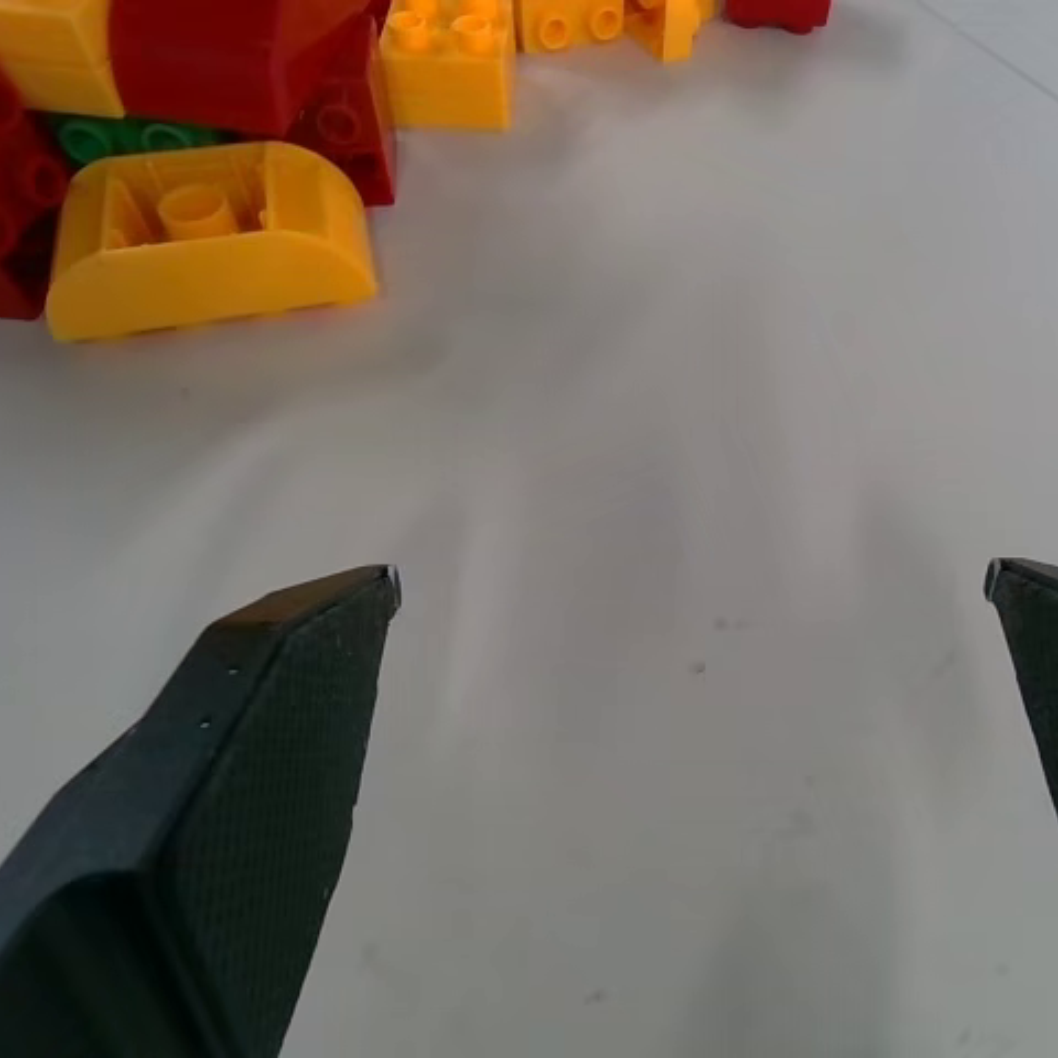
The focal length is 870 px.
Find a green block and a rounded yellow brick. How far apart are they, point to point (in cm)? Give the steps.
Green block: pixel (126, 135), depth ≈ 16.0 cm
Rounded yellow brick: pixel (210, 245), depth ≈ 15.3 cm
Difference in the image plane ≈ 3.0 cm
Depth difference = 16.0 − 15.3 = 0.7 cm
Distance = √(difference in the image plane² + depth difference²) = √(3.0² + 0.7²) = 3.1 cm
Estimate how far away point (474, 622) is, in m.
0.146
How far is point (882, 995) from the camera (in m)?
0.118
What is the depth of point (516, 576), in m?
0.151
